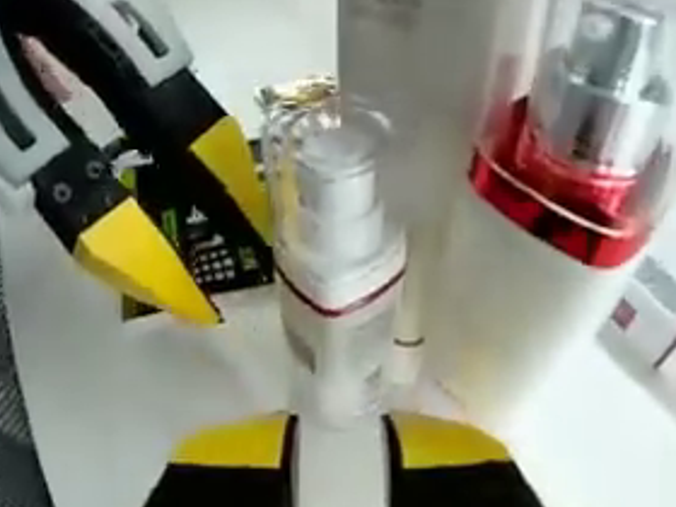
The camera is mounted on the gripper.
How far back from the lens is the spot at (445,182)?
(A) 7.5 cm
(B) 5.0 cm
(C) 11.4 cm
C
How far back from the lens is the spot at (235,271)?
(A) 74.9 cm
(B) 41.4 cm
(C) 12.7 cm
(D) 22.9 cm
D
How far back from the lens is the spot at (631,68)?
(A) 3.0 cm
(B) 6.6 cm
B
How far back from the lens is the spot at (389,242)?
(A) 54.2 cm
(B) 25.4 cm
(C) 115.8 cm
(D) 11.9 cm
D
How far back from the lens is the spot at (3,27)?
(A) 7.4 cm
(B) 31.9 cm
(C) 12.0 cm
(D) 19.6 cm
C
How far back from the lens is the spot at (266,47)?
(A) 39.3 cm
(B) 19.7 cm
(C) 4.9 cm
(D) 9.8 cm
A
